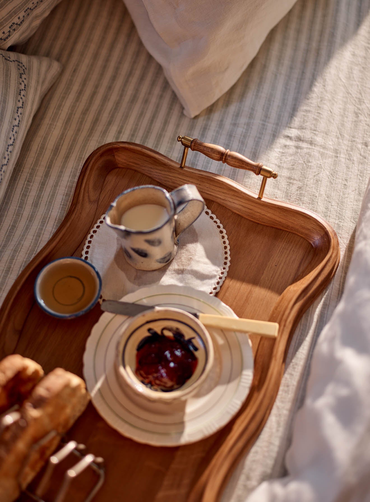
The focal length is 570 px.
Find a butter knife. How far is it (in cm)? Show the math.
Pixel: (201, 317)
Edge pixels: (102, 304), (277, 329)
Apparent size = √((277 - 102)² + (329 - 304)²) = 177 px
Real size ≈ 19.3 cm
Depth = focal length · real size / apparent size = 570 · 19.3 / 177 = 62.2 cm
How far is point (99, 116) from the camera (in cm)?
89.9
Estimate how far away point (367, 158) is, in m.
0.85
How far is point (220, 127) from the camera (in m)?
0.89
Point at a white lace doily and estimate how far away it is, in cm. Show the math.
Pixel: (180, 271)
Edge pixels: (84, 259), (229, 255)
Apparent size = √((229 - 84)² + (259 - 255)²) = 145 px
Real size ≈ 17.8 cm
Depth = focal length · real size / apparent size = 570 · 17.8 / 145 = 70.0 cm
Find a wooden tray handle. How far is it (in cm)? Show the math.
Pixel: (226, 159)
Edge pixels: (177, 139), (276, 177)
Apparent size = √((276 - 177)² + (177 - 139)²) = 106 px
Real size ≈ 13.5 cm
Depth = focal length · real size / apparent size = 570 · 13.5 / 106 = 72.6 cm
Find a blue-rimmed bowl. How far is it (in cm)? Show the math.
Pixel: (163, 329)
Edge pixels: (115, 365), (210, 336)
Apparent size = √((210 - 115)² + (365 - 336)²) = 99 px
Real size ≈ 10.4 cm
Depth = focal length · real size / apparent size = 570 · 10.4 / 99 = 59.9 cm
